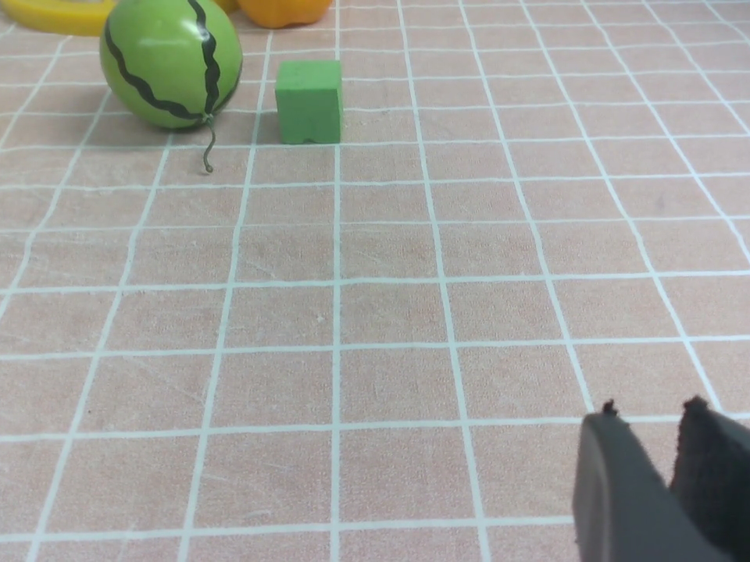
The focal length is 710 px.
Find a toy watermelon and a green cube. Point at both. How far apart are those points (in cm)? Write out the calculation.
Toy watermelon: at (170, 48), depth ≈ 37.5 cm
Green cube: at (309, 79), depth ≈ 40.0 cm
Gap in the image plane ≈ 7.2 cm
Depth gap = 40.0 - 37.5 = 2.5 cm
Straight-line distance = √(gap in the image plane² + depth gap²) = √(7.2² + 2.5²) = 7.6 cm
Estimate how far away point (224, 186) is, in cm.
38.2
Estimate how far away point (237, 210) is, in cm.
36.7
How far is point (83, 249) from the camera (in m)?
0.344
